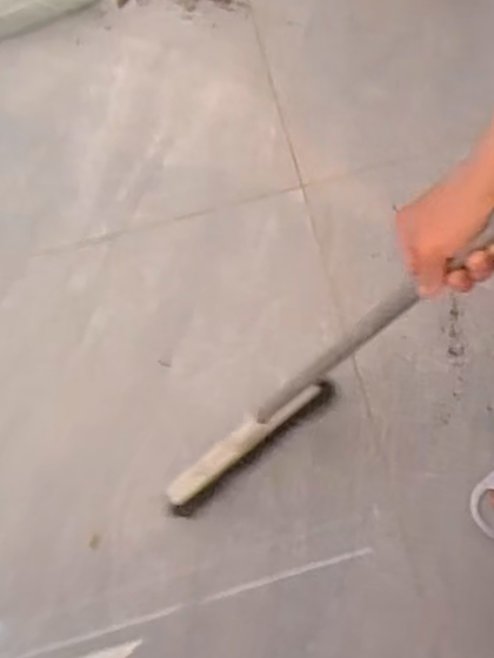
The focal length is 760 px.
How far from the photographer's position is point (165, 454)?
1109mm

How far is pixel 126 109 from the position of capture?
1205 millimetres

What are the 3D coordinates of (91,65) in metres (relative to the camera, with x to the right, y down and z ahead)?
(-0.239, -0.415, 1.203)

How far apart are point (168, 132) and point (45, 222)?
9.17 inches

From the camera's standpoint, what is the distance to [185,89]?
120.5cm

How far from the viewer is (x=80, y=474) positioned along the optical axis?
44.13 inches

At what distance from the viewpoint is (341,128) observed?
3.865 feet

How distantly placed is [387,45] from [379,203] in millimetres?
271

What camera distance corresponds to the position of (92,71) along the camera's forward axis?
1.202 m

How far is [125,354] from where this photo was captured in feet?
3.757

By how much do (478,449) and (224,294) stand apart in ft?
1.432

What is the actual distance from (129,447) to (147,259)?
0.276 meters

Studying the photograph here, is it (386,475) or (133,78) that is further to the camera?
(133,78)

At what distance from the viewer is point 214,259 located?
1.160m

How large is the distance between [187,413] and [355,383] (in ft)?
0.799

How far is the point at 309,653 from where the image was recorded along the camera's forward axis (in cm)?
103.2

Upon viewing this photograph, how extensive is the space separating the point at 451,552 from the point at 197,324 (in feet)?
1.593

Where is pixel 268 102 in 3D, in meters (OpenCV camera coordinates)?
(0.037, -0.362, 1.194)

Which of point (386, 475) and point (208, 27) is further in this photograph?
point (208, 27)

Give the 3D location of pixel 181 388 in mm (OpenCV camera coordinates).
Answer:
(-89, 82, 1122)
